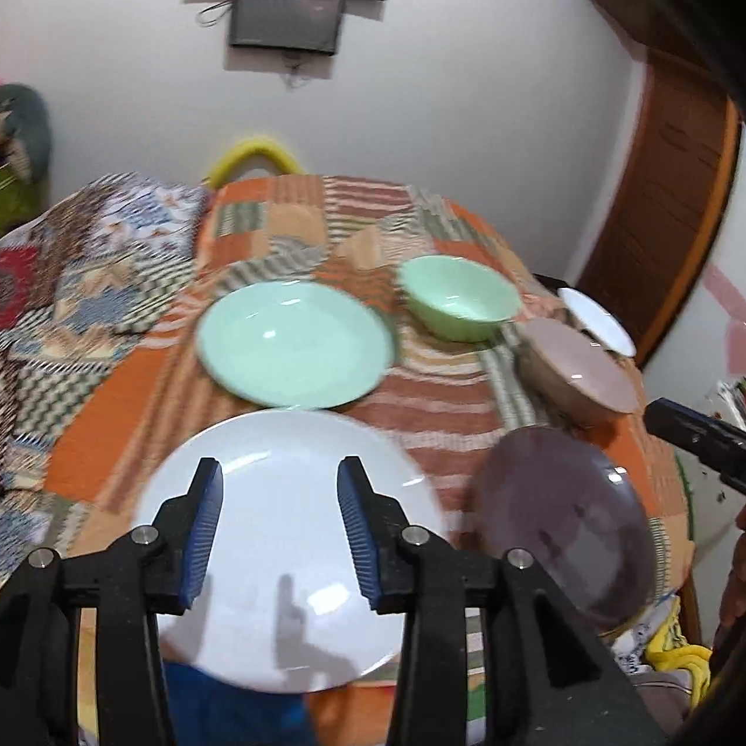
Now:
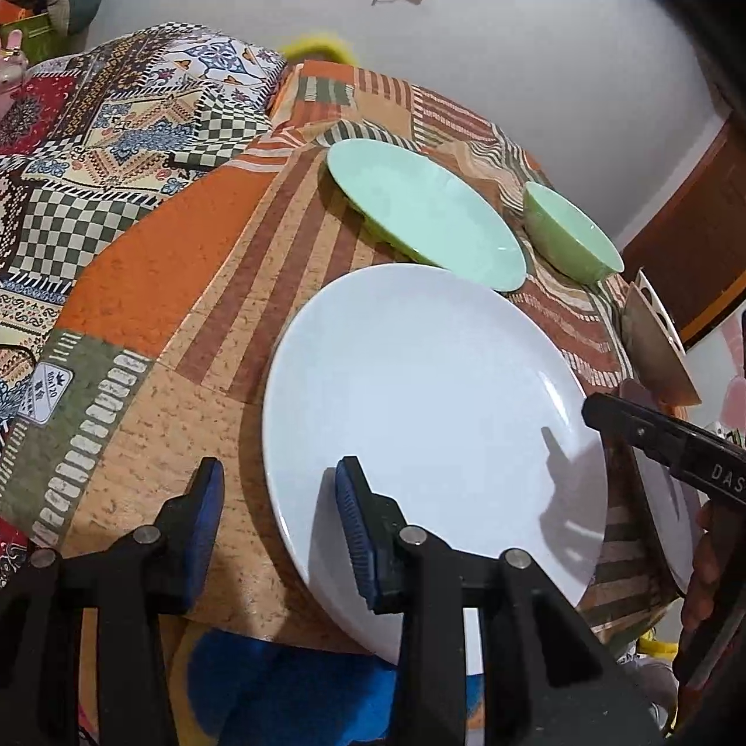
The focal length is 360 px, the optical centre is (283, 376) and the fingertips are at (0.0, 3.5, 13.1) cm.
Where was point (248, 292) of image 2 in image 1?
[145, 455]
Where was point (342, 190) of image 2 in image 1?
[208, 360]
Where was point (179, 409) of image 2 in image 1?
[107, 533]
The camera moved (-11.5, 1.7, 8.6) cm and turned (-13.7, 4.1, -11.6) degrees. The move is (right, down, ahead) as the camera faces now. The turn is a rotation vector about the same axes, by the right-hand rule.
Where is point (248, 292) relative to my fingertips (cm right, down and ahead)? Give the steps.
Match in image 1: (145, 455)
Lens distortion: too large to triangulate
Depth by eye ~ 17.9 cm
Right of the camera = (x - centre x) * depth / focal length = (248 - 283) * 17.9 / 360 = -1.7 cm
Down from the camera = (y - centre y) * depth / focal length = (292 - 376) * 17.9 / 360 = -4.2 cm
Offset = (right, down, depth) - fingertips = (-1.7, -4.2, 17.9) - (0.0, 3.5, 13.1) = (-1.7, -7.7, 4.8) cm
Is that point where the fingertips would close? no
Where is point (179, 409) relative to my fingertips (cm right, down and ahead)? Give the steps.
Match in image 1: (107, 533)
Lens distortion: too large to triangulate
Depth by eye ~ 13.4 cm
Right of the camera = (x - centre x) * depth / focal length = (179 - 283) * 13.4 / 360 = -3.9 cm
Down from the camera = (y - centre y) * depth / focal length = (409 - 376) * 13.4 / 360 = 1.2 cm
Offset = (right, down, depth) - fingertips = (-3.9, 1.2, 13.4) - (0.0, 3.5, 13.1) = (-3.9, -2.3, 0.3) cm
Is that point where the fingertips would close? no
